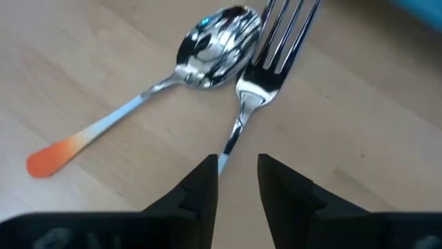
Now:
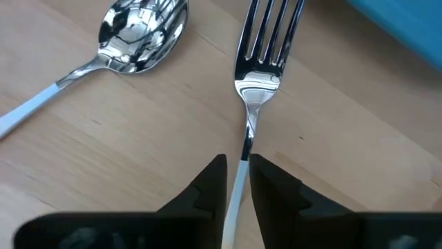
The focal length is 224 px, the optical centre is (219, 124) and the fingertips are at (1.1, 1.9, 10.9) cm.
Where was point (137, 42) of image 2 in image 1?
[212, 61]
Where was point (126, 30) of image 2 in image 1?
[203, 51]
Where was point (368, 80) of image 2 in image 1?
out of view
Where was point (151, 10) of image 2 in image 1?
[230, 32]
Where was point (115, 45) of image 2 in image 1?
[193, 65]
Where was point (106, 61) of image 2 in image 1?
[184, 77]
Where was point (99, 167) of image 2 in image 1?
[164, 167]
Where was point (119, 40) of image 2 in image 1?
[197, 59]
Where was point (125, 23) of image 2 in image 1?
[206, 45]
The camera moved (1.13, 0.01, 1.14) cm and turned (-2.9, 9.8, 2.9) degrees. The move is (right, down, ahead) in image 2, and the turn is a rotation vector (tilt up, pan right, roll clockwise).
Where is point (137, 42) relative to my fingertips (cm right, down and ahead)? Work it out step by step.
Match in image 1: (212, 61)
Lens distortion: small
Without the rotation = (212, 61) rotated by (2.9, -9.8, -2.9) degrees = (169, 48)
Disparity in x = 169 - 137 = 32 px
Pixels from centre = 169 - 219 = -50 px
Depth = (focal length × move right - pixels from centre × move ahead) / disparity = (224 × 1.13 - (-50) × 1.14) / 32 = (253.12 - (-57)) / 32 = 310.12 / 32 = 9.7 cm
Right of the camera = (x - centre x) × depth / focal length = (137 - 219) × 9.7 / 224 = -3.6 cm
Down from the camera = (y - centre y) × depth / focal length = (42 - 124) × 9.7 / 224 = -3.6 cm
From the fingertips = (right, down, depth) - fingertips = (-3.6, -3.6, 9.7) - (1.1, 1.9, 10.9) = (-4.7, -5.5, -1.2) cm
Would closing now pinch that exact spot? no
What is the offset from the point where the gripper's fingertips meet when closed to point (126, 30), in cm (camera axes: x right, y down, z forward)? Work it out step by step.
Match in image 1: (203, 51)
Lens distortion: small
Without the rotation = (203, 51) rotated by (2.9, -9.8, -2.9) degrees = (159, 38)
Disparity in x = 159 - 126 = 33 px
Pixels from centre = 159 - 219 = -60 px
Depth = (focal length × move right - pixels from centre × move ahead) / disparity = (224 × 1.13 - (-60) × 1.14) / 33 = (253.12 - (-68.4)) / 33 = 321.52 / 33 = 9.7 cm
Right of the camera = (x - centre x) × depth / focal length = (126 - 219) × 9.7 / 224 = -4.0 cm
Down from the camera = (y - centre y) × depth / focal length = (30 - 124) × 9.7 / 224 = -4.1 cm
From the fingertips = (right, down, depth) - fingertips = (-4.0, -4.1, 9.7) - (1.1, 1.9, 10.9) = (-5.1, -6.0, -1.2) cm
Would closing now pinch that exact spot? no
